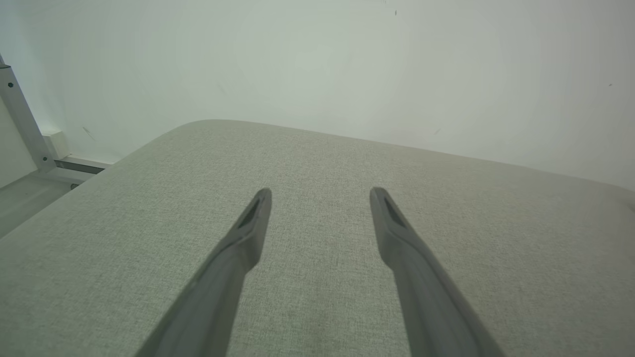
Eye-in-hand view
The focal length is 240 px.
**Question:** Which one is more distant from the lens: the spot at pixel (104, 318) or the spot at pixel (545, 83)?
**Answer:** The spot at pixel (545, 83)

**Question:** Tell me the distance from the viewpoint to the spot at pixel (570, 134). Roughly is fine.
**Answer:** About 60 cm

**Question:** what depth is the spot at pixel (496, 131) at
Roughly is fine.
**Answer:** About 62 cm

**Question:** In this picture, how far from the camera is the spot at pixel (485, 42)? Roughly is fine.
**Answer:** About 52 cm

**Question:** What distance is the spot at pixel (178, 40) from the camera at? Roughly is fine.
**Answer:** About 56 cm

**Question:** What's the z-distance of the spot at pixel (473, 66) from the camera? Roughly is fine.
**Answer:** About 55 cm

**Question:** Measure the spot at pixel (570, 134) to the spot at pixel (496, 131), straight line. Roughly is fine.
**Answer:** About 20 cm

